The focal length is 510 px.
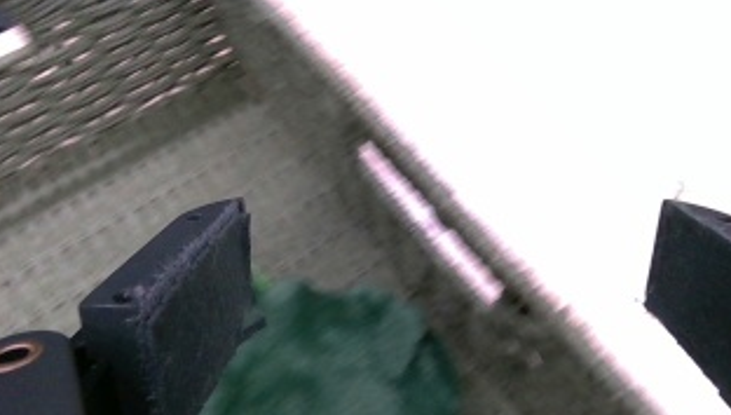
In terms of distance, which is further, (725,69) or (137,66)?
(725,69)

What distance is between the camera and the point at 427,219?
19.7 cm

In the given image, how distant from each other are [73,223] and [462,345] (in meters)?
0.22

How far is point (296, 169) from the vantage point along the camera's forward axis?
29.5 cm

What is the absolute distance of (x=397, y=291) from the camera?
0.26 m

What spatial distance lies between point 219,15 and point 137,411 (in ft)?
0.85

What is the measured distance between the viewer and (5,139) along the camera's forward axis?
28.5 cm

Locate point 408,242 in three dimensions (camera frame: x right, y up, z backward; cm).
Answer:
(1.9, -1.5, -21.8)

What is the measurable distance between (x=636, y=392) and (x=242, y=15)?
20.9cm

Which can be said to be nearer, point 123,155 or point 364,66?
point 123,155

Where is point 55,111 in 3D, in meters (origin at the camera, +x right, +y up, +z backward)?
(-0.168, 0.053, -0.288)

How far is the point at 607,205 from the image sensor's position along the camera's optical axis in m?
0.28

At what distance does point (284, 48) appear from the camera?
199 millimetres

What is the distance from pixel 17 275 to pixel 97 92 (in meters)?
0.10

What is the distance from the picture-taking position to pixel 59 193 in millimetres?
297

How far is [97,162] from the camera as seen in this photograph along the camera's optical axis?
305 millimetres

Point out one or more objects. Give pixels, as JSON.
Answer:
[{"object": "cloth", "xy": [319, 390]}, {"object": "walls", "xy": [425, 223]}]

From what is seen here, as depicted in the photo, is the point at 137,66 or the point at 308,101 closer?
the point at 308,101
